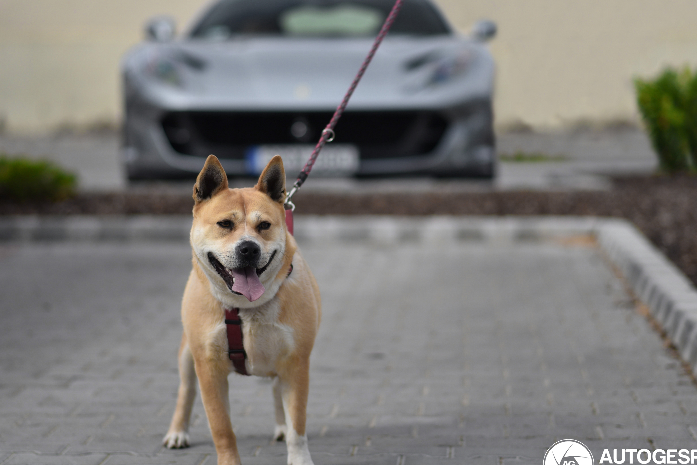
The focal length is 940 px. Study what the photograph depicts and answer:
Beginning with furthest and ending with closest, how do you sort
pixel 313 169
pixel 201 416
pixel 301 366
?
pixel 313 169, pixel 201 416, pixel 301 366

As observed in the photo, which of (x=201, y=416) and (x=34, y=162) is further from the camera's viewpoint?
(x=34, y=162)

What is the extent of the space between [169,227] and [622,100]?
36.7ft

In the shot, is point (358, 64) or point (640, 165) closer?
point (358, 64)

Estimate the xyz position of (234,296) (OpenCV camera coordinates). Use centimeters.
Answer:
(-41, 23, 341)

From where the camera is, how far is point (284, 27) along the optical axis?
9.94 metres

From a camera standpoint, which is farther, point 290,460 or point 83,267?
point 83,267

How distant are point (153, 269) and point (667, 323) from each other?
13.6 ft

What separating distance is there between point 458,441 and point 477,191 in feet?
21.9

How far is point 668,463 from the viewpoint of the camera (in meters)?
3.65

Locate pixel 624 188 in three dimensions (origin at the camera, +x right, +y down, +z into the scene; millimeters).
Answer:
(3218, -520, 11068)

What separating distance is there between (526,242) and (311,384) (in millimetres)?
4499

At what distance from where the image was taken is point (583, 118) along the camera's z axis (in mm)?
17242

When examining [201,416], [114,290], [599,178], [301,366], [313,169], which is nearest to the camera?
[301,366]

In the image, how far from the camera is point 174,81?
870 cm

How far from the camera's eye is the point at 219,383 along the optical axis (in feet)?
11.5

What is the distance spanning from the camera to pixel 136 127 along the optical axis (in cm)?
880

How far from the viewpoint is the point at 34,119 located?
20.6 meters

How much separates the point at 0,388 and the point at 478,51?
5940 mm

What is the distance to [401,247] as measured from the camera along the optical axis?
865cm

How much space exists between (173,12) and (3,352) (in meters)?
17.5

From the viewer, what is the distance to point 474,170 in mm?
8937

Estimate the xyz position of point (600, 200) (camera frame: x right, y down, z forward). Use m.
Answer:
(2.62, -0.33, 9.85)
